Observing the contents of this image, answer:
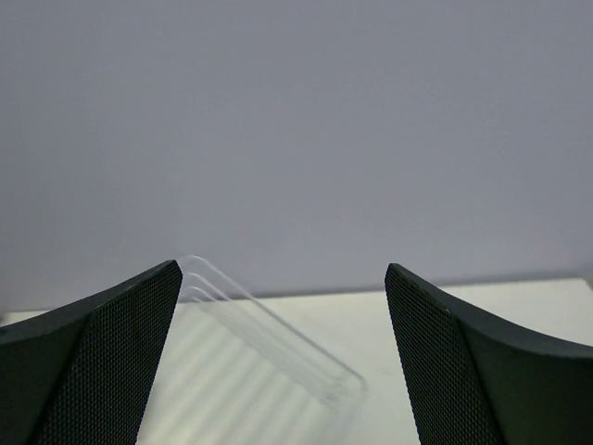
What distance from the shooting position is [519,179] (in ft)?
1.616

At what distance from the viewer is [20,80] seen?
11.17 inches

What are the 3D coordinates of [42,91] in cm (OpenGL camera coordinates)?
(-20.7, 10.9, -29.4)

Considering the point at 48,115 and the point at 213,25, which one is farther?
the point at 48,115

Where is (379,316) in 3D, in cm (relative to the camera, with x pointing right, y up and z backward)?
(14.8, -16.1, -63.8)

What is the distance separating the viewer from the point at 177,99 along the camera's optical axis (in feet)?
1.049

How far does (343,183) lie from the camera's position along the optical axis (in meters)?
0.443

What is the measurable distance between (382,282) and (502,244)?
220mm

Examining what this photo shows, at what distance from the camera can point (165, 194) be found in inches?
16.14

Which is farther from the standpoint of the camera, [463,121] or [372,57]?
[463,121]

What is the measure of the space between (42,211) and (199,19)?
0.930 ft

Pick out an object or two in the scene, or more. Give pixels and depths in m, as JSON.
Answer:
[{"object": "dish rack", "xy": [279, 346], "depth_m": 0.573}]

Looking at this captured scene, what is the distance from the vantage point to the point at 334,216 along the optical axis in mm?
494

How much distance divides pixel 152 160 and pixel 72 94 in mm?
91

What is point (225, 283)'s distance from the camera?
58.8 cm

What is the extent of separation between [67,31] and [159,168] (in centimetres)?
14.5

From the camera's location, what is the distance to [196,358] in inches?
21.27

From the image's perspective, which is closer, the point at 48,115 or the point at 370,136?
the point at 48,115
